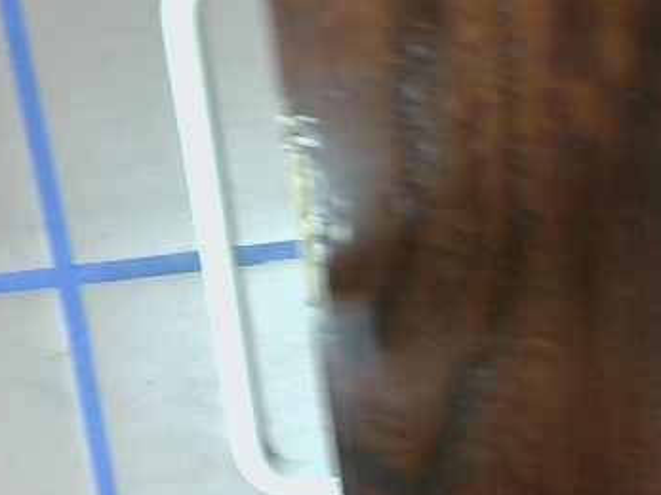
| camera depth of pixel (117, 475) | 0.466 meters |
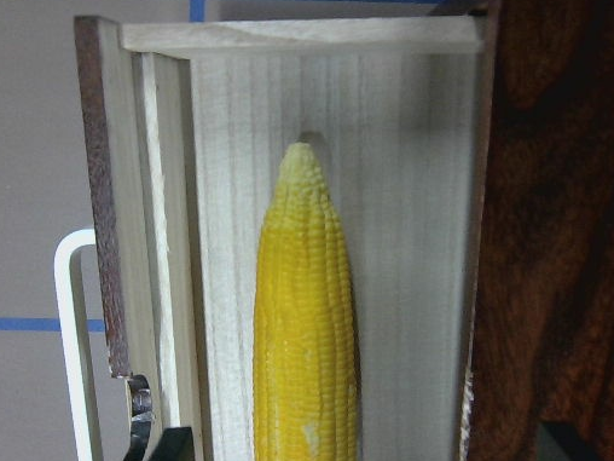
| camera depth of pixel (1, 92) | 0.399 meters |
